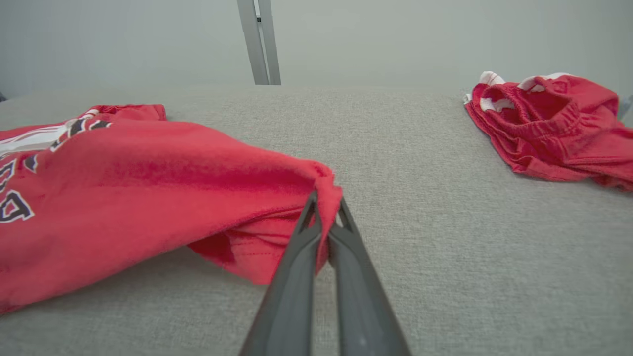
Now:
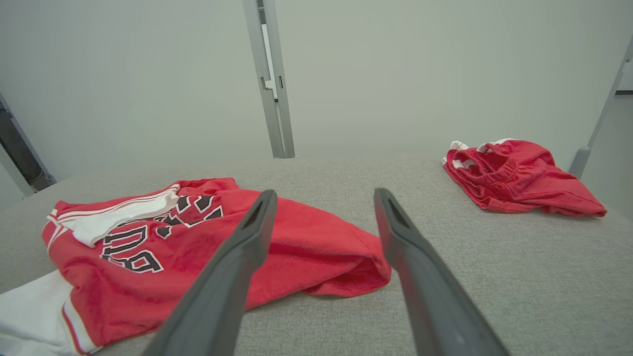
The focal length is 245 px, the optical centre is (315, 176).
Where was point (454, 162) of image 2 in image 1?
[482, 101]
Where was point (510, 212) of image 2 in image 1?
[554, 180]
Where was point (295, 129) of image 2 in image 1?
[281, 49]
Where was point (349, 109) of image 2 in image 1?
[350, 25]
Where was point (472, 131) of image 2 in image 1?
[499, 67]
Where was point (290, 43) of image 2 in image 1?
out of view
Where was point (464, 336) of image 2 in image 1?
on the gripper
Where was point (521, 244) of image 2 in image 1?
[568, 232]
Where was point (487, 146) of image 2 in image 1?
[536, 81]
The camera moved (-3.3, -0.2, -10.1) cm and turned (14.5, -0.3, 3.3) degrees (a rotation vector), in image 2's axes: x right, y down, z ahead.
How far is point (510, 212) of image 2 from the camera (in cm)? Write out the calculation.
In image 1: (554, 180)
Lens distortion: too large to triangulate
Depth ≈ 30.1 cm
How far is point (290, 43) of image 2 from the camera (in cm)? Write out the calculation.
In image 1: out of view, so can't triangulate
Depth ≈ 67.9 cm
